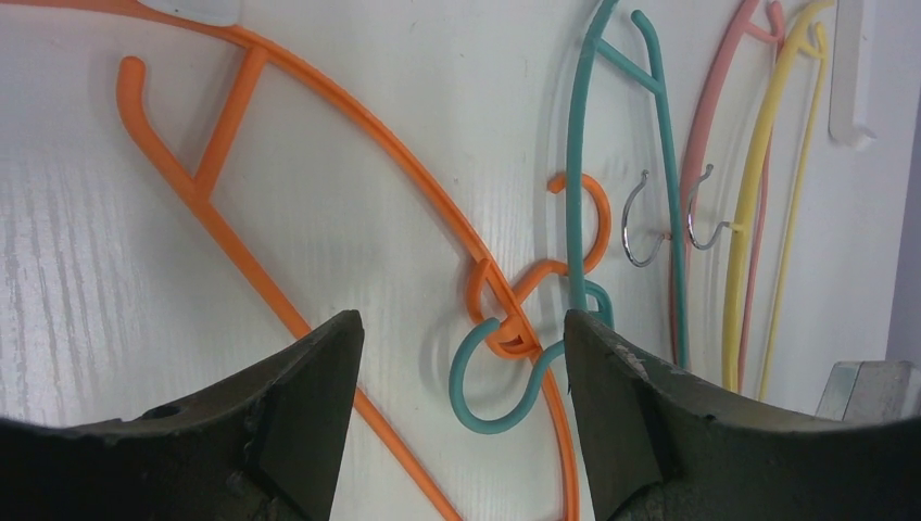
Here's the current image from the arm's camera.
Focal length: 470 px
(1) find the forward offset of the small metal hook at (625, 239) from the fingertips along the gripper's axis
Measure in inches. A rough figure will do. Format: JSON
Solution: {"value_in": 5}
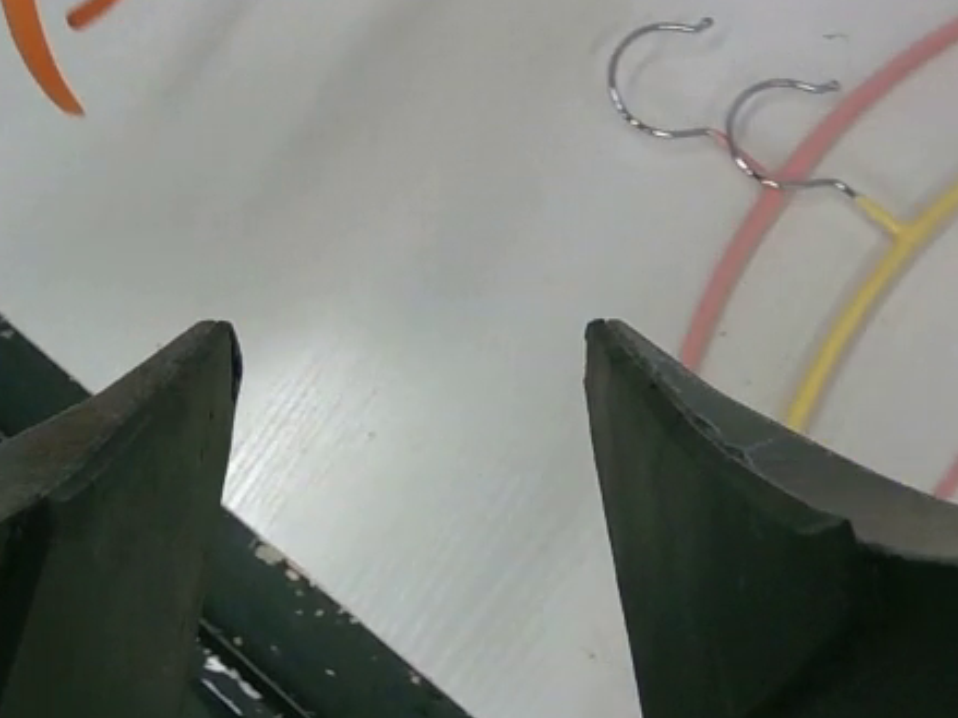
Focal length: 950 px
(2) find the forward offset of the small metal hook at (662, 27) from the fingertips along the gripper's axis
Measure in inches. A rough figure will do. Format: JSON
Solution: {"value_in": 9}
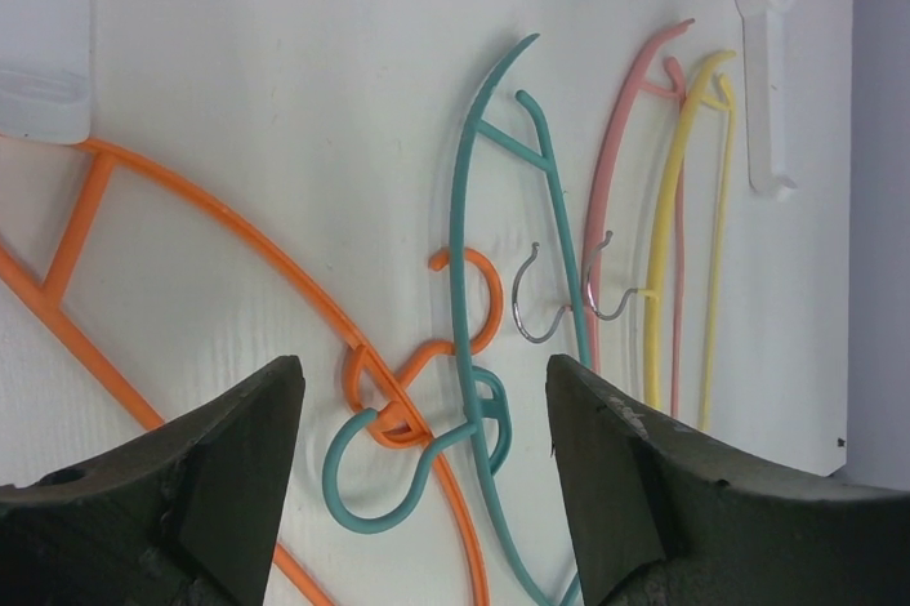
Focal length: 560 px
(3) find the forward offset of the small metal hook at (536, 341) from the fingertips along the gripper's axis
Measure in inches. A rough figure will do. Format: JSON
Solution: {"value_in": 4}
